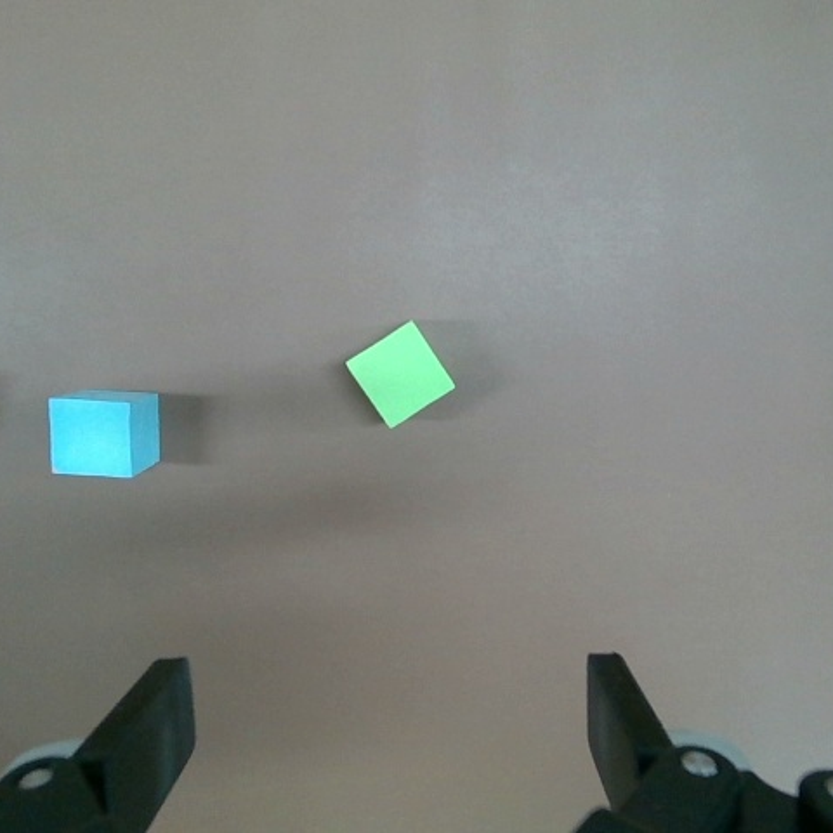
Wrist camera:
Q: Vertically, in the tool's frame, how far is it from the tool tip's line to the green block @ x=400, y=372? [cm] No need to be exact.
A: up 6
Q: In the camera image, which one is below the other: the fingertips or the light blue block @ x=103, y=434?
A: the fingertips
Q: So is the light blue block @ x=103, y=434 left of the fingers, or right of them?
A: left
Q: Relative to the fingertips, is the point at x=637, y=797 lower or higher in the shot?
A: lower
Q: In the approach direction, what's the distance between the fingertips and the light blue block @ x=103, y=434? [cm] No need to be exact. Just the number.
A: 35
